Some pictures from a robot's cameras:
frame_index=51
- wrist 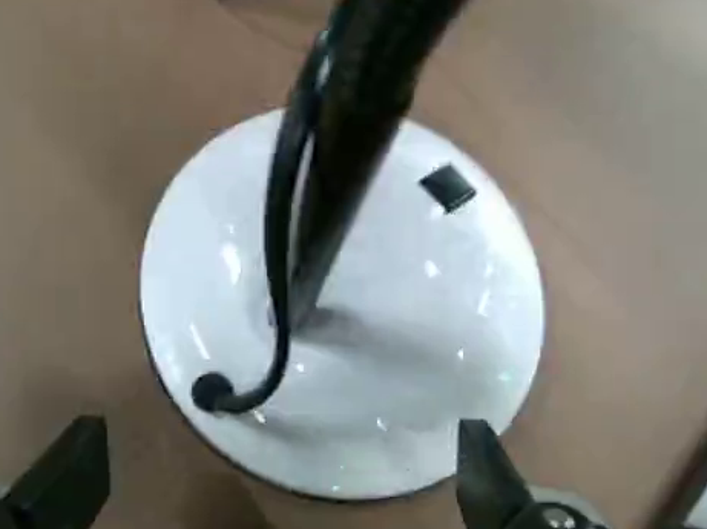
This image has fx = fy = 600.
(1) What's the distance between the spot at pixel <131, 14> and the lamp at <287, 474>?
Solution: I get 19.0cm.
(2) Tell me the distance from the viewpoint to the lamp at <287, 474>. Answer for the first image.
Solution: Somewhere near 17.9cm.
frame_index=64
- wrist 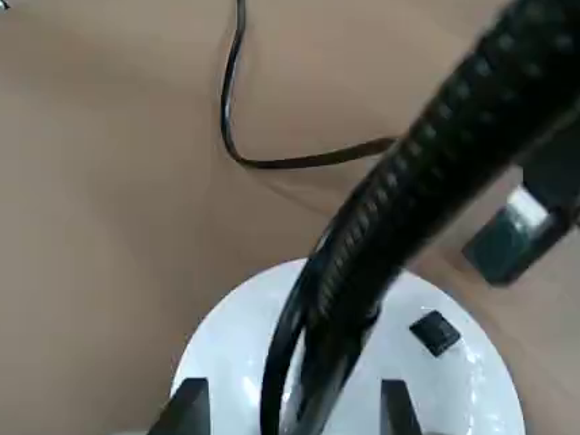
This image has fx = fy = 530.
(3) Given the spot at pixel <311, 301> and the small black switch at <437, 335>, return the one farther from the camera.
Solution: The small black switch at <437, 335> is further away.
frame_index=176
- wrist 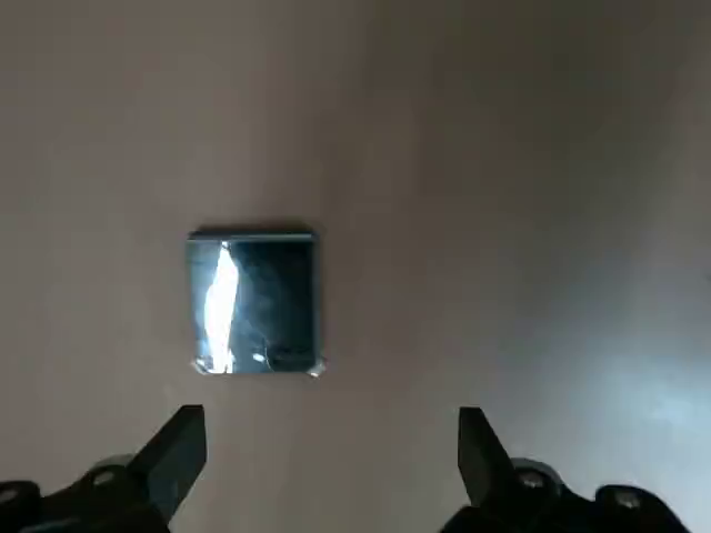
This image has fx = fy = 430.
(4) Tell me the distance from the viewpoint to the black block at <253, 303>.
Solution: 25.0cm from the camera.
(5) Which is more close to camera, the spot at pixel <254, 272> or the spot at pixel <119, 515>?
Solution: The spot at pixel <119, 515> is closer to the camera.
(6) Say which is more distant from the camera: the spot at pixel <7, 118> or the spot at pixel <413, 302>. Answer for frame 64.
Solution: It would be the spot at pixel <7, 118>.
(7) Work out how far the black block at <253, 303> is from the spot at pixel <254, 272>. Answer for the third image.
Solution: Looks like 1.9cm.
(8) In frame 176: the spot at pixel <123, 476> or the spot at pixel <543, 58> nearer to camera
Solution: The spot at pixel <123, 476>.
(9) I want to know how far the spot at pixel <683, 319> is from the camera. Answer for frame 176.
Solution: 27.2cm.
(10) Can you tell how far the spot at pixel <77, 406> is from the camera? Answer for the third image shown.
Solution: The depth is 27.0cm.
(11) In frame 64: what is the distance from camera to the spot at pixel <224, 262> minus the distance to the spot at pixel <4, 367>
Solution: by 3.9cm
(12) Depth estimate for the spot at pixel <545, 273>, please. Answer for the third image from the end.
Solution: 23.4cm from the camera.
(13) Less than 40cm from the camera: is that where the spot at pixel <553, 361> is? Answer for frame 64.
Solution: Yes
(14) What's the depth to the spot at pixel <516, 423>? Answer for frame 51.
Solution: Somewhere near 20.9cm.
